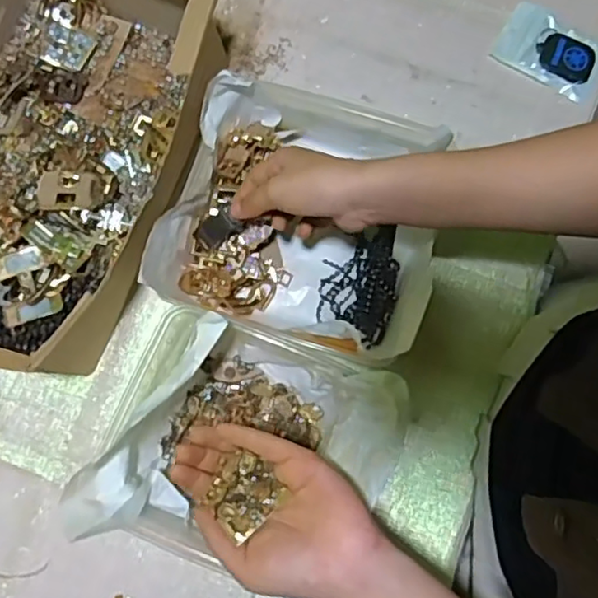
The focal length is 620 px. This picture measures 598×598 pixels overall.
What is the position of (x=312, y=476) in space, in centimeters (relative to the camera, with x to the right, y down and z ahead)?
(0.9, 10.7, 39.4)

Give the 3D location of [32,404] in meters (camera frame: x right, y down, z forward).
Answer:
(-0.222, 0.085, 0.533)

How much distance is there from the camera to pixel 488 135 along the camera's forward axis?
1.797 ft

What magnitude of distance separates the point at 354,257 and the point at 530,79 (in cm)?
23.4

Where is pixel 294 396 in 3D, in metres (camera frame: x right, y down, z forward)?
(-0.003, 0.078, 0.520)

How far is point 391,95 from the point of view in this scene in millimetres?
562

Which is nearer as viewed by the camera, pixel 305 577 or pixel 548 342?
pixel 305 577

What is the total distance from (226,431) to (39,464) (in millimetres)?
215

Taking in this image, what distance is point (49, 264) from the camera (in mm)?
493

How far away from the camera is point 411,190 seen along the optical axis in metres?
0.400

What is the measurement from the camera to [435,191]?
397 mm

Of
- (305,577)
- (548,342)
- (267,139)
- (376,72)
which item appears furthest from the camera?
(376,72)

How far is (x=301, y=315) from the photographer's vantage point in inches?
20.91

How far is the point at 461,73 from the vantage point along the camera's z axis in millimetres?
563

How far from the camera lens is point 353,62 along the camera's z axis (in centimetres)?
56.9

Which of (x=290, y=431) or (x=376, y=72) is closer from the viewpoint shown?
(x=290, y=431)

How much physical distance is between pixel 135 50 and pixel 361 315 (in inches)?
12.57

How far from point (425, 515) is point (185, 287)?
265mm

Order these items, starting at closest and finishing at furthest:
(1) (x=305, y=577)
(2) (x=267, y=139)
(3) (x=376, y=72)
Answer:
(1) (x=305, y=577) < (2) (x=267, y=139) < (3) (x=376, y=72)

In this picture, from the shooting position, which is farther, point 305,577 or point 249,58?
point 249,58

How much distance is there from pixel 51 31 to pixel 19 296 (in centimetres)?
24.5

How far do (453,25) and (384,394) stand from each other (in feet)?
1.191

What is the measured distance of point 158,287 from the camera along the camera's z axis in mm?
473
